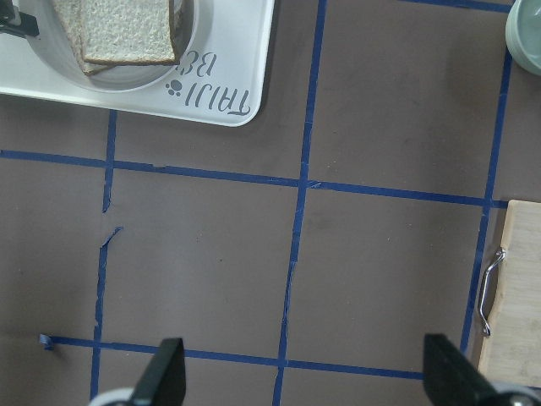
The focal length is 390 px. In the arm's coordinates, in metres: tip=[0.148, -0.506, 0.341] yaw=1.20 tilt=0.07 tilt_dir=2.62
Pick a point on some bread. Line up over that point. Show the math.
Bread: pixel (124, 31)
Going straight down, the gripper lands at: (281, 241)
Gap right in the image ≈ -0.164 m
Gap up in the image ≈ 0.237 m
Image right, in the arm's axes = (cos(yaw), sin(yaw)) = (cos(1.20), sin(1.20)) = (0.362, 0.932)
Image up, in the arm's axes = (-sin(yaw), cos(yaw)) = (-0.932, 0.362)
Move = gap right × image right + gap up × image up = -0.164 × (0.362, 0.932) + 0.237 × (-0.932, 0.362) = (-0.280, -0.067) m
New position = tip + move = (0.148, -0.506) + (-0.280, -0.067) = (-0.132, -0.573) m
Distance to move = √((-0.280)² + (-0.067)²) = 0.288 m
Lined up before the move (within 0.02 m)? 0.288 ≥ 0.02, so no
